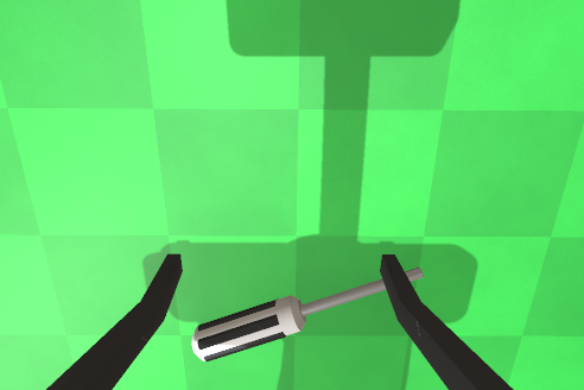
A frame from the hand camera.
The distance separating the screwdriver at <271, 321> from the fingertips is 3 cm.
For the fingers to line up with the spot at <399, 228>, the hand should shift 5 cm to the right.
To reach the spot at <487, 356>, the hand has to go right.
